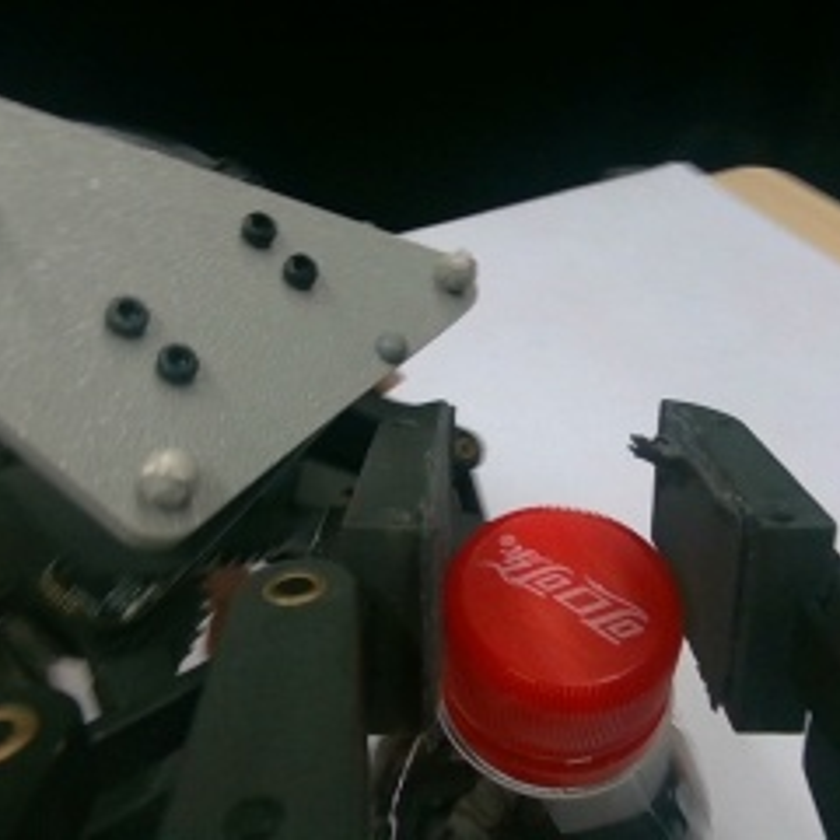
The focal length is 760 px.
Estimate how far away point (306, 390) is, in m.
0.08
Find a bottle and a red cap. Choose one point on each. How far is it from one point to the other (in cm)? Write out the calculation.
Bottle: at (554, 757), depth ≈ 9.5 cm
Red cap: at (558, 586), depth ≈ 8.1 cm
Gap across the image ≈ 2.4 cm
Depth gap = 9.5 − 8.1 = 1.4 cm
Total distance = √(gap across the image² + depth gap²) = √(2.4² + 1.4²) = 2.8 cm
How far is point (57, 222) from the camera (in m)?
0.07
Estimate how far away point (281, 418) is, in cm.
7.5
